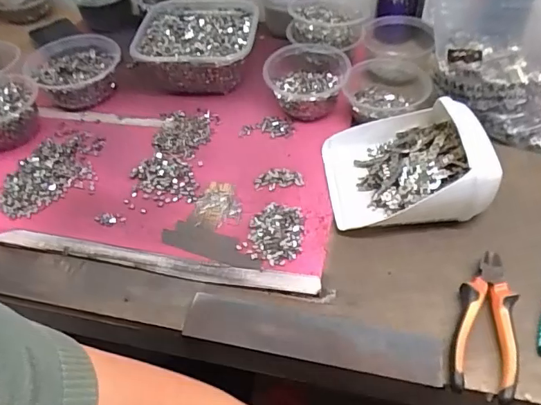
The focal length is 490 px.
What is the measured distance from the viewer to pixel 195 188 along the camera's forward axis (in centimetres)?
59.8

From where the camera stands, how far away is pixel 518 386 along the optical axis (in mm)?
434

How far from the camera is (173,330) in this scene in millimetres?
495

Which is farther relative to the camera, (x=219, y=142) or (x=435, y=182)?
(x=219, y=142)

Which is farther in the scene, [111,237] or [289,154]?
[289,154]

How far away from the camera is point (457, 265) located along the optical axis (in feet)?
1.73

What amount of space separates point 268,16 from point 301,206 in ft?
1.27

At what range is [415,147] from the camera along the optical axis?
1.919 feet

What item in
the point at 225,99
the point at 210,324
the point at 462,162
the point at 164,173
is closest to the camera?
the point at 210,324

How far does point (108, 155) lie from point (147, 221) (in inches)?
5.28

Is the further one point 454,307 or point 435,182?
point 435,182

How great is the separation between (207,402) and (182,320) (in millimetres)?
169

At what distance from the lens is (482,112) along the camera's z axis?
617 millimetres

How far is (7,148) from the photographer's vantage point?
2.171 ft

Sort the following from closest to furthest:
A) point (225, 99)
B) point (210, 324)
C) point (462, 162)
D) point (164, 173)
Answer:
point (210, 324) → point (462, 162) → point (164, 173) → point (225, 99)

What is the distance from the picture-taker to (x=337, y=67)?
0.70 m

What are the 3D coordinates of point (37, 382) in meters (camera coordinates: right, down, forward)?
(-0.122, 0.094, 0.256)

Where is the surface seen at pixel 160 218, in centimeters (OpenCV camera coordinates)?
(-12.9, 1.8, 57.5)

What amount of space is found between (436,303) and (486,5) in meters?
0.36

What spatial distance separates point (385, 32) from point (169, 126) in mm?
369

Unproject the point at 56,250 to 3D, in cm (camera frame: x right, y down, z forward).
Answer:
(-24.5, 5.5, 55.9)

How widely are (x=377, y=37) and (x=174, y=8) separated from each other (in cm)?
32.5

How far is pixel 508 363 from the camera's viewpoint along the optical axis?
44.3cm
